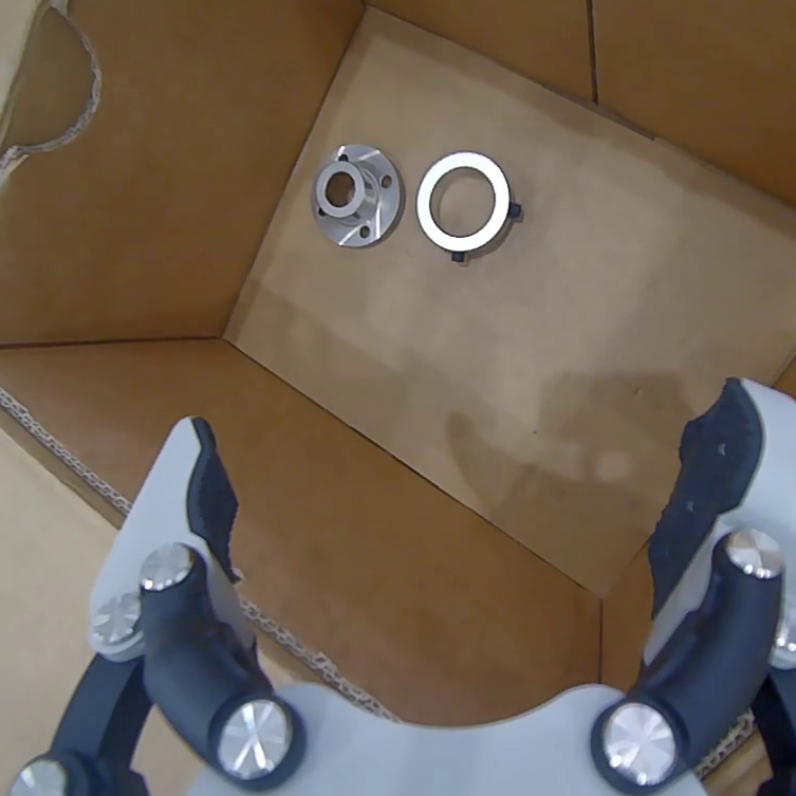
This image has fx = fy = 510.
Prompt: farther from camera: the metal flanged hub near (355, 196) or the open cardboard box near (707, 47)?
Response: the metal flanged hub

Prompt: Jaw opening for the metal flanged hub near (355, 196)? Roughly is fine. Spell it out.
Response: forty-nine millimetres

